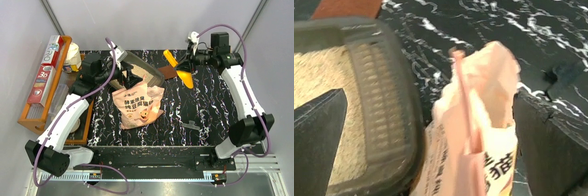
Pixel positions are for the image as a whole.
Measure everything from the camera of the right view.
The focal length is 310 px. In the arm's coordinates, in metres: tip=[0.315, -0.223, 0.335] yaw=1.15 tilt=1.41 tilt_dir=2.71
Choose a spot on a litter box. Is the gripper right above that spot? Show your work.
Litter box: pixel (378, 95)
Where the gripper would land: (408, 185)
Offset right in the picture ≈ -0.044 m
Offset up in the picture ≈ 0.105 m
Picture right, in the arm's axes = (cos(yaw), sin(yaw)) = (cos(1.15), sin(1.15)) = (0.408, 0.913)
Picture up, in the arm's axes = (-sin(yaw), cos(yaw)) = (-0.913, 0.408)
Move = offset right · picture right + offset up · picture up = -0.044 · (0.408, 0.913) + 0.105 · (-0.913, 0.408) = (-0.114, 0.003) m
New position = tip + move = (0.315, -0.223) + (-0.114, 0.003) = (0.201, -0.220) m
Length of the move = √((-0.114)² + 0.003²) = 0.114 m
Lined up (within 0.02 m)? 0.114 ≥ 0.02, so no
